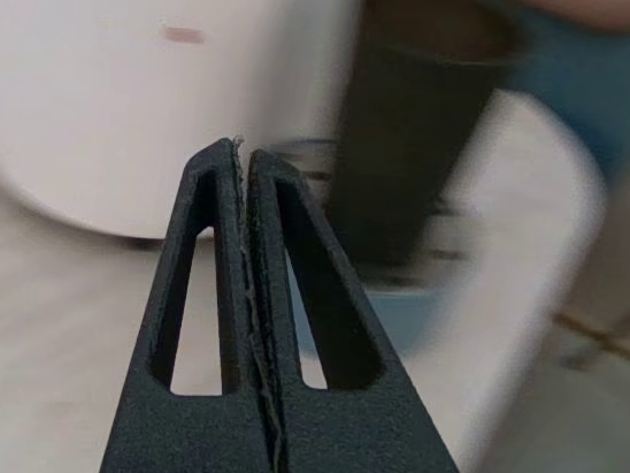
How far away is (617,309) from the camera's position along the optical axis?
55.78 inches

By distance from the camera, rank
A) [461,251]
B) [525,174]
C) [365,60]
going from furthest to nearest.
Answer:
[525,174]
[461,251]
[365,60]

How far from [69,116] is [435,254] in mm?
194

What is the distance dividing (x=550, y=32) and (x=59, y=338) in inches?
39.06

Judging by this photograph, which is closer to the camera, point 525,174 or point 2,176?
point 2,176

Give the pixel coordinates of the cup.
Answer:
(422,109)

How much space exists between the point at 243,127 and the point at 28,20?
115mm

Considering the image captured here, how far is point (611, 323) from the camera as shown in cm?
144.4

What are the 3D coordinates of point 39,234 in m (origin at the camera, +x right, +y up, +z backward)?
(-0.156, 0.001, -0.408)

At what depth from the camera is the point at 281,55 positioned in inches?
13.85

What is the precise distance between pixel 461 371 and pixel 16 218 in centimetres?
25.7

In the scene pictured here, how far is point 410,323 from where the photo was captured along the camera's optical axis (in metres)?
0.38

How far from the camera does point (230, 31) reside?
12.75 inches

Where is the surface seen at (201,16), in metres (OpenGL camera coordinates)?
(-0.048, 0.094, -0.316)

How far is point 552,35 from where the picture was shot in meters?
1.17

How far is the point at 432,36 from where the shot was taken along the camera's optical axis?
355mm

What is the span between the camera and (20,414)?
32.0 cm

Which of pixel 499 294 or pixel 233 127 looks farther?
pixel 499 294
